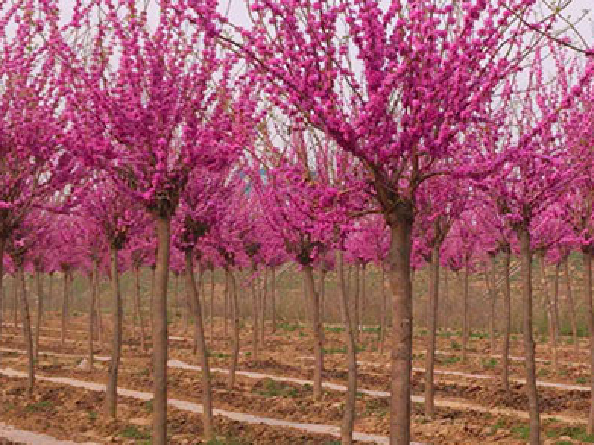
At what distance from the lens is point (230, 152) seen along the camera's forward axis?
8.16m

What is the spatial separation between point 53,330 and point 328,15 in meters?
31.4

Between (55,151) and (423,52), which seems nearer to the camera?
(423,52)

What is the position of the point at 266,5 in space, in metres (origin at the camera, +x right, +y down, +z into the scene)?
(-0.18, -1.32, 5.82)

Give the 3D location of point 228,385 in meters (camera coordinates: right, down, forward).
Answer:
(-1.31, 3.11, 18.56)

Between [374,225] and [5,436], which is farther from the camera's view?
[374,225]

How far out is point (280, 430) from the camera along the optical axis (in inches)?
544

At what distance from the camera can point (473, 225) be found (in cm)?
2524

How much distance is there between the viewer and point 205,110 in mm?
8550

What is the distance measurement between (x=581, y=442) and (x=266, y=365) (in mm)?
10784

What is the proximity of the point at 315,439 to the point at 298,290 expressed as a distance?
1235 inches

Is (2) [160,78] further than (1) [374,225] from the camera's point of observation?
No

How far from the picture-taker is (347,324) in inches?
486

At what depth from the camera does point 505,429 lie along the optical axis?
13546 mm

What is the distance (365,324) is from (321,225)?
28.8 m

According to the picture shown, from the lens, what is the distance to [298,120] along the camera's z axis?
6.16 m

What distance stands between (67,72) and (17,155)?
70.4 inches

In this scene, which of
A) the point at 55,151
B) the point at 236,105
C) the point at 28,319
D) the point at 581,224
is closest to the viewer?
the point at 236,105

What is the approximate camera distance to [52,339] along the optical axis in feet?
103

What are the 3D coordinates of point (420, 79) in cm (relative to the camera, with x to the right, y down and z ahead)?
(74, -86, 575)

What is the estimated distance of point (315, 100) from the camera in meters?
5.71

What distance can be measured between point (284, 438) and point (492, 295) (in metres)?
12.5

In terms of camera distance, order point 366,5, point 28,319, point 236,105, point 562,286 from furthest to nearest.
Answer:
point 562,286, point 28,319, point 236,105, point 366,5
